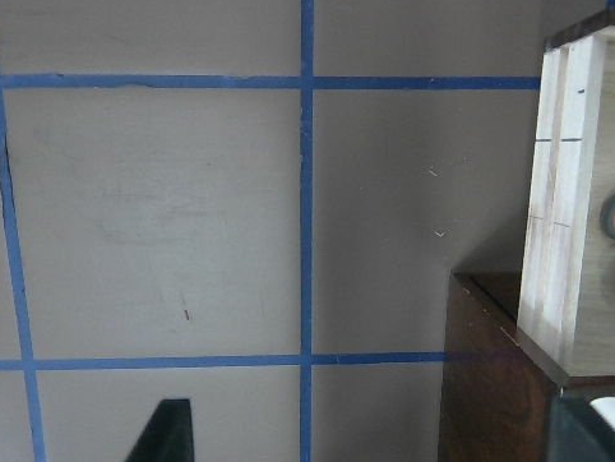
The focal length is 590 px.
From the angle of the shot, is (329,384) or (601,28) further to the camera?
(329,384)

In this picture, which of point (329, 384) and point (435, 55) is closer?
point (435, 55)

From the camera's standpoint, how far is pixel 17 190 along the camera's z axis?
0.49 m

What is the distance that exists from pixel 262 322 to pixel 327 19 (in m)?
0.26

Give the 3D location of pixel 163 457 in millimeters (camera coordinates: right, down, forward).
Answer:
(-29, 46, 121)

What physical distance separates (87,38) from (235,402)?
12.87 inches

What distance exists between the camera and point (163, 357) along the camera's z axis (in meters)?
0.52

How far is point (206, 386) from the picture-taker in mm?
521

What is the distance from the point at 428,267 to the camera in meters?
0.51

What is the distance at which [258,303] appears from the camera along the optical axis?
50.9 centimetres

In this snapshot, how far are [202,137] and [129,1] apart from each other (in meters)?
0.12

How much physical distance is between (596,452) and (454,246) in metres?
0.39

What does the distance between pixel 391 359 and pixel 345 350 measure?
4.2 centimetres

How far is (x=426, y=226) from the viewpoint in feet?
1.64

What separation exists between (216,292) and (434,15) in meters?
0.29

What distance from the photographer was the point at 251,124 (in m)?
0.48

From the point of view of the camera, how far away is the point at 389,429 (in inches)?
20.97

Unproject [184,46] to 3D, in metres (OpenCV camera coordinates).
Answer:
(-0.097, -0.146, 0.471)

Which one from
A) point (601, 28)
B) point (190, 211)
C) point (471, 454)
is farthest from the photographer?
point (190, 211)

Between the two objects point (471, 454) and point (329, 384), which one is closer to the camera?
point (471, 454)

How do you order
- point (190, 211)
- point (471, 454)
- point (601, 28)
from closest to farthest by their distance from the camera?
point (601, 28) → point (471, 454) → point (190, 211)

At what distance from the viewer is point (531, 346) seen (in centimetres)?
38.2

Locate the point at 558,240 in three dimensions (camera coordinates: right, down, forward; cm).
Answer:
(15.8, 0.6, 36.7)
